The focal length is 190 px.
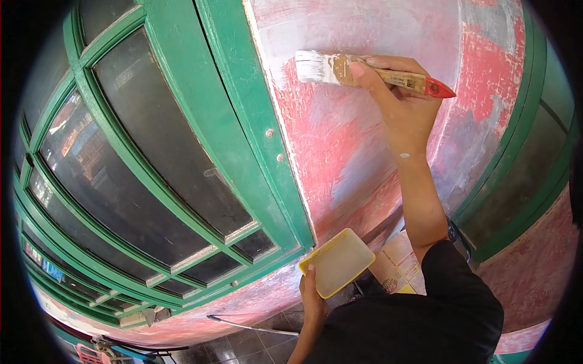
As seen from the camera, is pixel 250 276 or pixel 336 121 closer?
pixel 336 121

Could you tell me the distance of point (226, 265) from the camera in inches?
18.11

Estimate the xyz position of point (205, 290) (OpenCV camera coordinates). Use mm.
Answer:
(-301, 349, 472)

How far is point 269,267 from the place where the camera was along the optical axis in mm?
560

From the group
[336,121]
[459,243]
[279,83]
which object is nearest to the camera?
[279,83]

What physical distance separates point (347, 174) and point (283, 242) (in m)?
0.260

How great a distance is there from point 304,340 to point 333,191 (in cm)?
37.6

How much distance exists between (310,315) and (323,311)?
33 mm

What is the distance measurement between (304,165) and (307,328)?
14.23 inches

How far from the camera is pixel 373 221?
780mm

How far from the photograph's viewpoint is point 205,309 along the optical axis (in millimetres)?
550

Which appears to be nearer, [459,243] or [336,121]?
[336,121]

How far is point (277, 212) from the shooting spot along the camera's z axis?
1.336 ft

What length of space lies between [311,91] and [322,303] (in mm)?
417

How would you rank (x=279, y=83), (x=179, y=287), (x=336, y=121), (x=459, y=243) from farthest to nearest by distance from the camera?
(x=459, y=243), (x=179, y=287), (x=336, y=121), (x=279, y=83)

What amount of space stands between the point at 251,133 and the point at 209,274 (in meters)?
0.437

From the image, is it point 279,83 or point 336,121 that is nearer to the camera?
point 279,83

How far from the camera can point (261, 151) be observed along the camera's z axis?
0.277m

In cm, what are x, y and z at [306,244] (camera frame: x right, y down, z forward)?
(2.5, 19.5, 56.7)

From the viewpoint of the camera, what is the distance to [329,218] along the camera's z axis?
53.3 centimetres

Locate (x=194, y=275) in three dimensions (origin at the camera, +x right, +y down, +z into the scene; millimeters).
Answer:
(-299, 266, 426)

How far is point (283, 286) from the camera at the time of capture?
74.9cm

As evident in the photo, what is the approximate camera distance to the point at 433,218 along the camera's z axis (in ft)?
0.845
